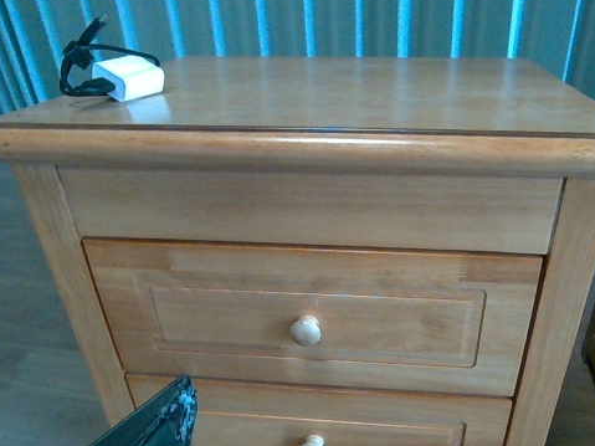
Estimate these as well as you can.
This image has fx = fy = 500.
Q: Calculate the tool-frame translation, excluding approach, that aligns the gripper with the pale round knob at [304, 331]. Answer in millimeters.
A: left by 44 millimetres; down by 171 millimetres
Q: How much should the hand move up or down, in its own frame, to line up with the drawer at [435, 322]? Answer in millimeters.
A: down by 167 millimetres
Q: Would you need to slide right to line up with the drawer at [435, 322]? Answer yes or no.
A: yes
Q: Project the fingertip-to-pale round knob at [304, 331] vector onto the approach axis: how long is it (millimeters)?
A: about 250 millimetres
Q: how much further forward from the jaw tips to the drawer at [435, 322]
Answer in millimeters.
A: about 258 millimetres
